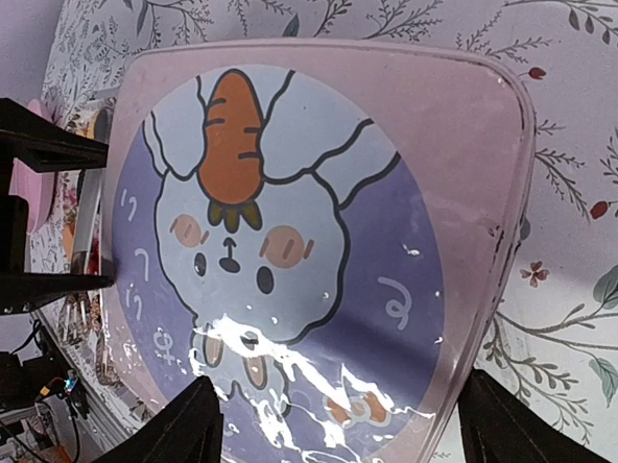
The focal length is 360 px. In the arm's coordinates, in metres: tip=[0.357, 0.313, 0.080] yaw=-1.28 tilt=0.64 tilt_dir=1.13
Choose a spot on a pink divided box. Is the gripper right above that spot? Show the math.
Pink divided box: at (314, 203)
Going straight down, the gripper lands at: (353, 382)
Gap right in the picture ≈ -0.012 m
Gap up in the picture ≈ 0.055 m
Picture right, in the arm's axes = (cos(yaw), sin(yaw)) = (cos(-1.28), sin(-1.28)) = (0.287, -0.958)
Picture up, in the arm's axes = (-sin(yaw), cos(yaw)) = (0.958, 0.287)
Move = gap right × picture right + gap up × picture up = -0.012 × (0.287, -0.958) + 0.055 × (0.958, 0.287) = (0.049, 0.027) m
New position = tip + move = (0.357, 0.313) + (0.049, 0.027) = (0.406, 0.340) m
Distance to move = √(0.049² + 0.027²) = 0.056 m
Lined up (within 0.02 m)? 0.056 ≥ 0.02, so no
